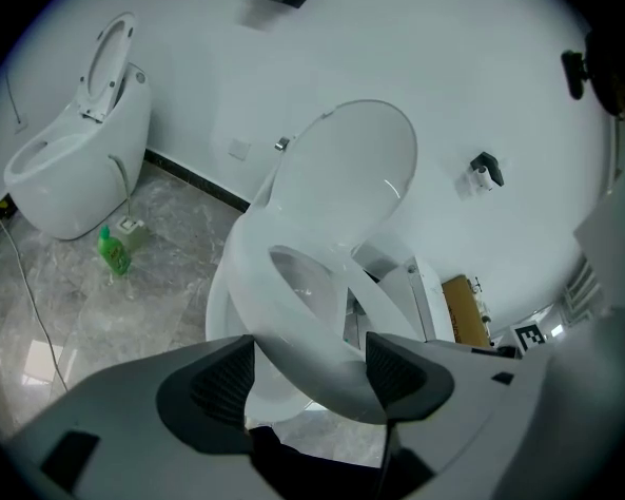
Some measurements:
Q1. Is the spot at pixel (217, 169) in front of the spot at pixel (386, 269), as seen from the camera?
A1. Yep.

Q2. For this image, determine the depth of the spot at pixel (193, 338). (in centimetres) Round it. Tell me briefly.
A2. About 46 cm from the camera.

Q3. what is distance of the spot at pixel (370, 255) to the camera
(in centimetres) Round it. Tell me briefly.
A3. I'd say 107 cm.

